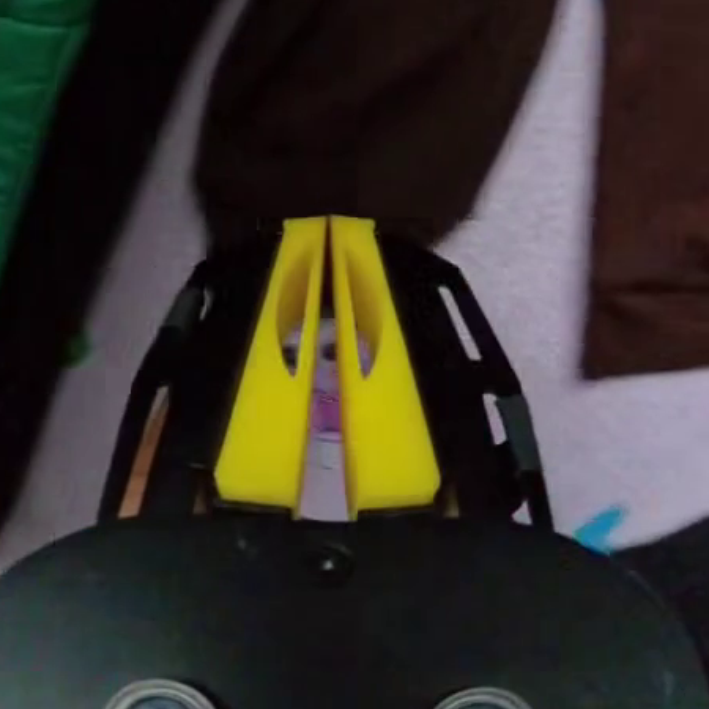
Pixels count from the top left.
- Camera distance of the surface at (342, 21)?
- About 13.4 cm.
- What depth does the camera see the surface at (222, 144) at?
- About 15.3 cm.
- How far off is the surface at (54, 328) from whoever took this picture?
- About 18.7 cm.
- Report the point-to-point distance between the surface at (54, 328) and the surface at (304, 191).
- About 14.2 cm.
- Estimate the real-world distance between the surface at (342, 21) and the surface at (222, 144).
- About 6.8 cm.
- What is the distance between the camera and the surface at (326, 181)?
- About 15.7 cm.
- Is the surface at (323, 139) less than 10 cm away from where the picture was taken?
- No.
